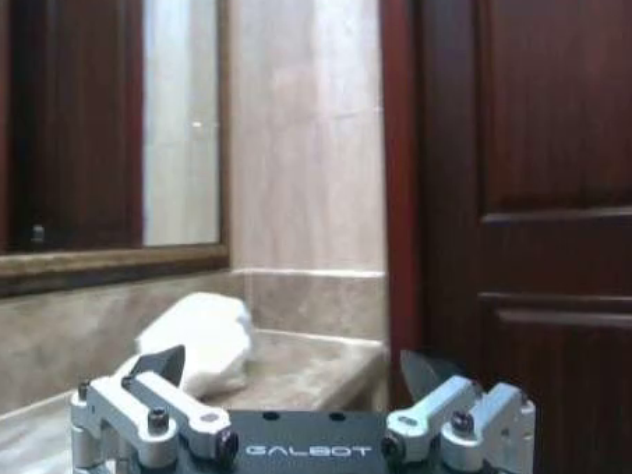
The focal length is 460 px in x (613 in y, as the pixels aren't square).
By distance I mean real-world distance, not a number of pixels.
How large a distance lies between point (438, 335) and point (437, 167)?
307 millimetres

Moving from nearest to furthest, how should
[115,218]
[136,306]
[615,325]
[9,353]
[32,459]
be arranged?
[32,459] → [9,353] → [136,306] → [615,325] → [115,218]

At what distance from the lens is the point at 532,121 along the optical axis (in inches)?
41.95

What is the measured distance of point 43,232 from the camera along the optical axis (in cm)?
167.2

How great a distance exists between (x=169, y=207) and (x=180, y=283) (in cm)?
41.3

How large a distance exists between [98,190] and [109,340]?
0.90 m

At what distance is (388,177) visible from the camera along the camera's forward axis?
41.79 inches

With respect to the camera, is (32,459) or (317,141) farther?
(317,141)

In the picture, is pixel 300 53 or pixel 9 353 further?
pixel 300 53

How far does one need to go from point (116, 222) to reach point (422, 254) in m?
1.02

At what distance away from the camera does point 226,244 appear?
111.8 centimetres

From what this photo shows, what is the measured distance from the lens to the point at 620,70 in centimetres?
100.1

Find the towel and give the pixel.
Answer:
(194, 342)

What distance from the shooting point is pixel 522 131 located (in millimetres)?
1073

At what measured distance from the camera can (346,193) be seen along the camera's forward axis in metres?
1.13

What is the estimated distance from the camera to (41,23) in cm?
170.0

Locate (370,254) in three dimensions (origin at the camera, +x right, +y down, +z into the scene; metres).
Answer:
(0.125, 0.030, 1.101)

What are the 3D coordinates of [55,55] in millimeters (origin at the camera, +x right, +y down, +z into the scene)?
(-1029, -537, 1669)
